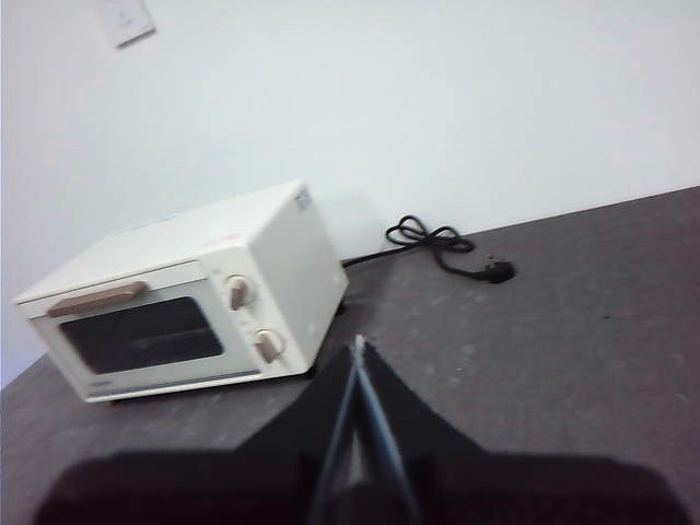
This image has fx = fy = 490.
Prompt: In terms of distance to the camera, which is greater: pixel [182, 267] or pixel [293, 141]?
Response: Pixel [293, 141].

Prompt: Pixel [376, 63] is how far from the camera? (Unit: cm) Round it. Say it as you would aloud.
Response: Seventy-three centimetres.

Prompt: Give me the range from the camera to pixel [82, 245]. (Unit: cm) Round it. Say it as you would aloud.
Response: One hundred two centimetres.

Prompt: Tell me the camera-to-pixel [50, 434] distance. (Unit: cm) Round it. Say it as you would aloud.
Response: Seventy-one centimetres.

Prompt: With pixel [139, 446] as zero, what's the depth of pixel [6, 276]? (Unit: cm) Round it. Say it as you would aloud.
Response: Fifty centimetres.

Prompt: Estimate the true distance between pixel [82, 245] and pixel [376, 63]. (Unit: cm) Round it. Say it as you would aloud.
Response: Seventy-one centimetres.

